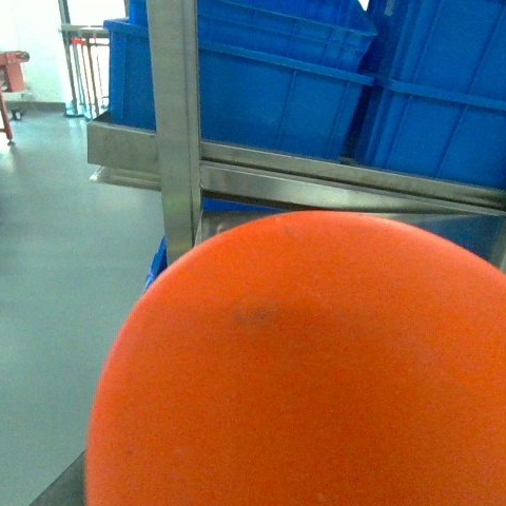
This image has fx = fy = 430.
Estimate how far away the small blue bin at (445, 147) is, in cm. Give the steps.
True size: about 15.1 cm
Edges: (440, 178), (456, 93)
Size in the image = sqrt((456 - 440)^2 + (178 - 93)^2) = 86 px
Depth = focal length * true size / size in the image = 430 * 15.1 / 86 = 75.5 cm
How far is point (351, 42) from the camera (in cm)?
73.1
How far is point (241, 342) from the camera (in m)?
0.068
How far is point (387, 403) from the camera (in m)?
0.062
